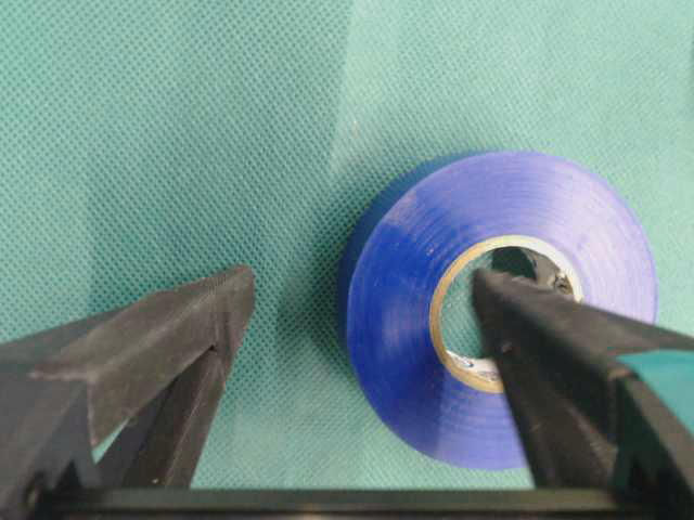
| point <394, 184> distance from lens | 6.3 inches |
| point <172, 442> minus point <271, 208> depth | -1.4 inches |
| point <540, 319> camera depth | 4.6 inches |
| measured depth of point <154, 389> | 4.6 inches |
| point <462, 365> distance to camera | 6.0 inches |
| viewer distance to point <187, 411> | 5.3 inches |
